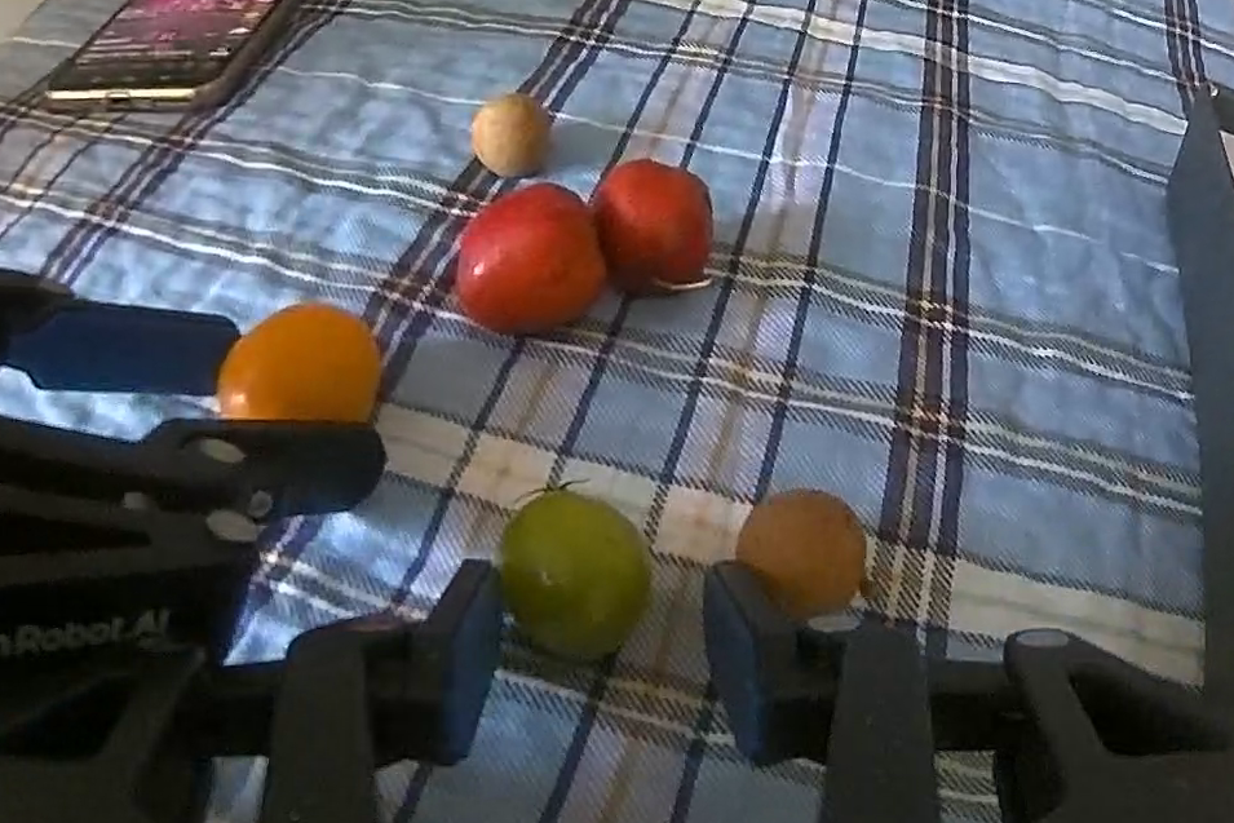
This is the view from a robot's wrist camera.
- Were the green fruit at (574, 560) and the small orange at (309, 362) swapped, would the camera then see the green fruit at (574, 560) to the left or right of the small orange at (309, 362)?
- Left
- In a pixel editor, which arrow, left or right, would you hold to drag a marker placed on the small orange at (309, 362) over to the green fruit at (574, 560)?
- Right
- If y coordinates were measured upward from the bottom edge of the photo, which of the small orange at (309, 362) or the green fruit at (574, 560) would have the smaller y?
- The green fruit
